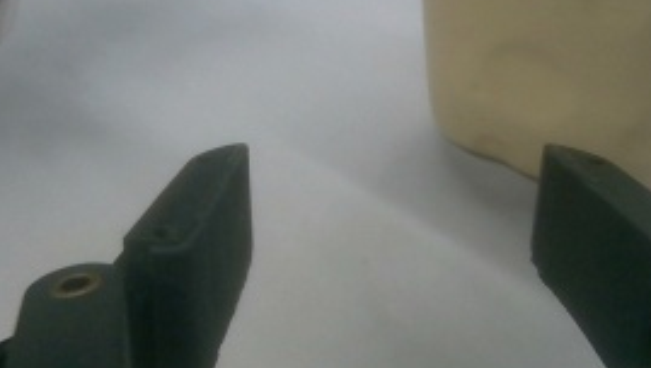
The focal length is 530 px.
Seen from the camera, of the spot at column 199, row 357 and the cup at column 596, row 1 the further one is the cup at column 596, row 1.
The depth of the spot at column 494, row 311 is 15.5 centimetres.
The segment joining the spot at column 277, row 243 and the cup at column 596, row 1 has a length of 12.1 centimetres.
The camera is separated from the spot at column 277, row 243 by 18.4 centimetres.
The camera is separated from the spot at column 536, row 303 by 15.4 centimetres.
The picture puts the spot at column 429, row 211 at a depth of 18.1 centimetres.
